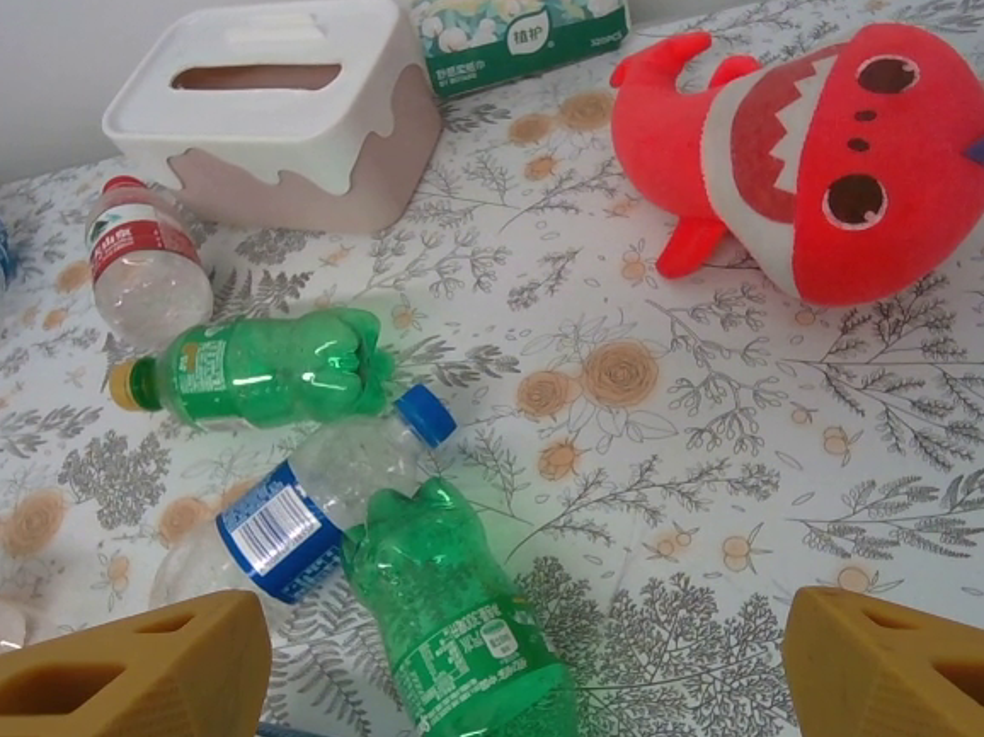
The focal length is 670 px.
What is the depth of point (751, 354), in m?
0.34
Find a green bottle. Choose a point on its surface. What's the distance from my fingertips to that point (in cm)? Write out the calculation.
Where the fingertips would meet: at (526, 622), depth: about 9.4 cm
Green bottle: at (462, 644), depth: about 24.4 cm
Forward = object depth - fingertip depth = 24.4 - 9.4 = 15.0 cm
Right of the fingertips: about -2.3 cm
Down from the fingertips: about 6.3 cm
Distance = sqrt(forward^2 + right^2 + down^2) = sqrt(15.0^2 + (-2.3)^2 + 6.3^2) = 16.4 cm
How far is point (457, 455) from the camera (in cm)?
35.0
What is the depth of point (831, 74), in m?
0.29
